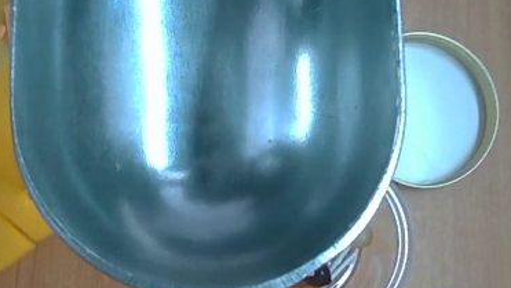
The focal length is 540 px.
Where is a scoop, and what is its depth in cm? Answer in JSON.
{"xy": [210, 101], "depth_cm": 10.1}
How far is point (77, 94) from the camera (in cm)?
9.3
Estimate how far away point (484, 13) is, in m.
0.308
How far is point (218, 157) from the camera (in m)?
0.100
